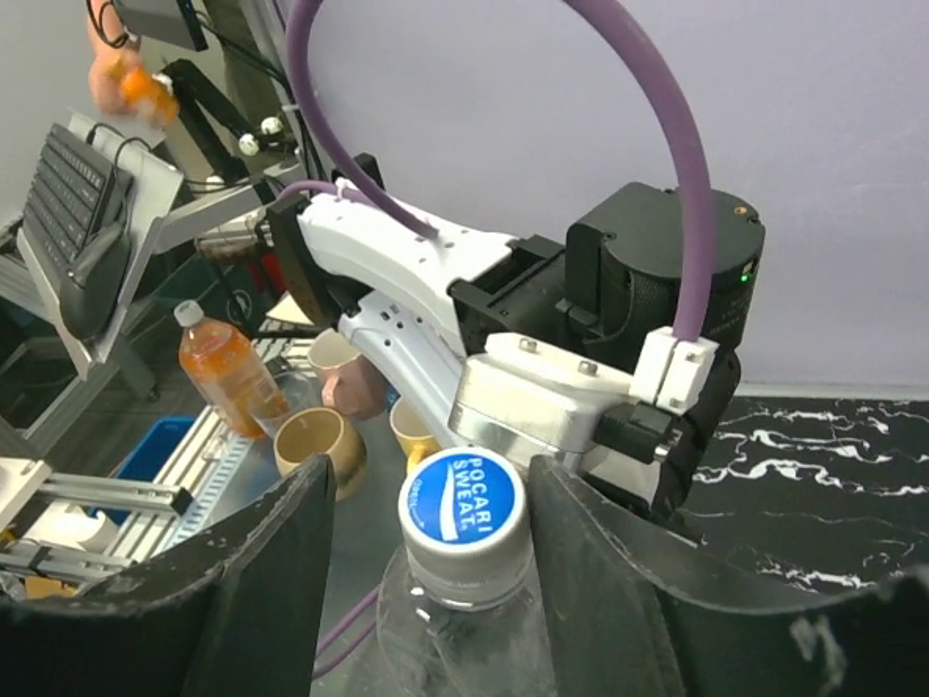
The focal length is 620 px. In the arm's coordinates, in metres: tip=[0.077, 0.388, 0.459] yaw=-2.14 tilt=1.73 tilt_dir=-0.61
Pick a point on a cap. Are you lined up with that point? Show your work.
Cap: at (463, 518)
Going straight down, the gripper lands at: (425, 463)
Error right in the image: about 0.009 m
Error up in the image: about -0.020 m
Image right, in the arm's axes = (cos(yaw), sin(yaw)) = (cos(-2.14), sin(-2.14)) = (-0.539, -0.842)
Image up, in the arm's axes = (-sin(yaw), cos(yaw)) = (0.842, -0.539)
Move = error right * image right + error up * image up = 0.009 * (-0.539, -0.842) + (-0.020) * (0.842, -0.539) = (-0.022, 0.003) m
Target = tip + move = (0.077, 0.388) + (-0.022, 0.003) = (0.055, 0.391) m
Distance to move = sqrt((-0.022)^2 + 0.003^2) = 0.022 m
Lined up (within 0.02 m)? 0.022 >= 0.02, so no
